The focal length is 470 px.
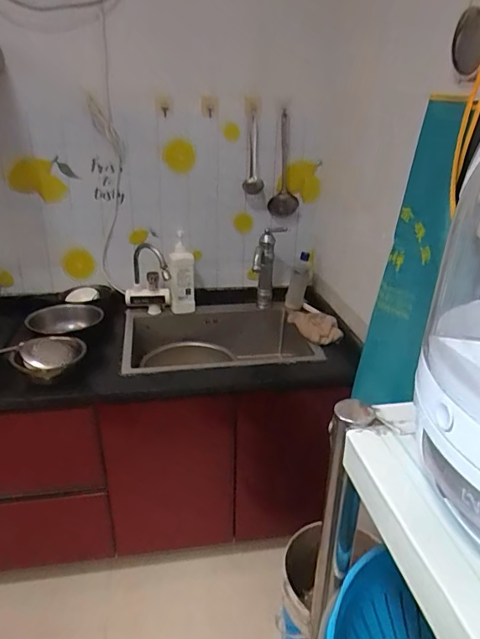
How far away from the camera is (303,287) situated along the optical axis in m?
1.70

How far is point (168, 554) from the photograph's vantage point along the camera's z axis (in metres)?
1.66

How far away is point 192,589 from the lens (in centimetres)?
159.1

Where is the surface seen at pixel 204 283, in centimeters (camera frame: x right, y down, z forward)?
(-13.4, -13.7, 176.6)

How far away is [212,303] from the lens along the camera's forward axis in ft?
5.85

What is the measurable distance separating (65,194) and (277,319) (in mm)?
831

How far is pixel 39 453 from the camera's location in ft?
5.25

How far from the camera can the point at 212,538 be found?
1648 millimetres

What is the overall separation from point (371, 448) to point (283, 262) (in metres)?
1.35

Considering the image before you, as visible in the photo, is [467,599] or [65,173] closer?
[467,599]

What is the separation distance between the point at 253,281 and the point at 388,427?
126.7 centimetres

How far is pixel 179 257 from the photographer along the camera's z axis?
5.071 feet

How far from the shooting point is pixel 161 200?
5.174 ft

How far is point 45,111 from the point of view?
138.5 centimetres

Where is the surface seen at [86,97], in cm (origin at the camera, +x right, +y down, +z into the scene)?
(-44.8, -64.9, 137.8)

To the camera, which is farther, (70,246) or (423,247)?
(70,246)

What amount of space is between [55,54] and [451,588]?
149.9cm

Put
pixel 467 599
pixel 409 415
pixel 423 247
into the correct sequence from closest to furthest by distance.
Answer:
pixel 467 599, pixel 409 415, pixel 423 247

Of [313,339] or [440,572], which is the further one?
[313,339]

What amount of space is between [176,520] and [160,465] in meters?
0.20

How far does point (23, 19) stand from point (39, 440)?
4.161 feet

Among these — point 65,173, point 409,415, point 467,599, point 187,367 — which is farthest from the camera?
point 65,173

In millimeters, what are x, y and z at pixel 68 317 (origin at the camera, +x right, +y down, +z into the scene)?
(-538, -7, 1478)
